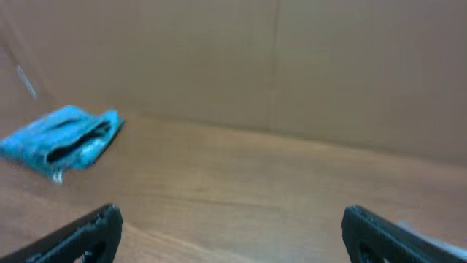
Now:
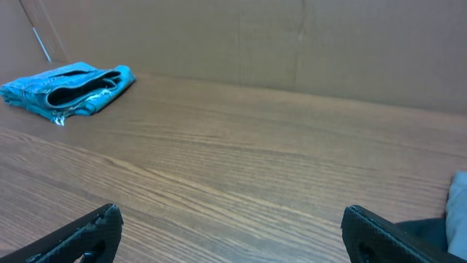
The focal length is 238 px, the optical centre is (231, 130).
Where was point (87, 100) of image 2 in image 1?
[82, 154]
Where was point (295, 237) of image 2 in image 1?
out of view
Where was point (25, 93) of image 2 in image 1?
[23, 154]
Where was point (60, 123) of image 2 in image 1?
[58, 180]
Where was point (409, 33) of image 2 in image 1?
[362, 93]
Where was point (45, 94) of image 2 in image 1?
[44, 156]
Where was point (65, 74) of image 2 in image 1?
[58, 125]
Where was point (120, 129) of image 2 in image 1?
[116, 185]
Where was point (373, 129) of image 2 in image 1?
[334, 176]
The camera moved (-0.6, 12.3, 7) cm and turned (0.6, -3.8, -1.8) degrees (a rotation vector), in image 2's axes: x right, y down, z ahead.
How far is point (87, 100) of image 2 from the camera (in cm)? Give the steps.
Match in image 1: (82, 154)
Lens distortion: small
Corrected for the turn = (82, 154) rotated by (-0.6, 3.8, 1.8) degrees = (102, 151)
Disparity in y = 151 - 100 = 51 px
Pixels from centre = 151 - 130 = 21 px
Depth = (focal length * move down - pixels from centre * move ahead) / disparity = (238 * 12.3 - 21 * 7) / 51 = (2927.4 - 147) / 51 = 2780.4 / 51 = 54.5 cm
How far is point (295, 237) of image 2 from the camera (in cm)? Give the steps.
Match in image 1: out of view, so can't triangulate
Depth by eye: about 27.2 cm
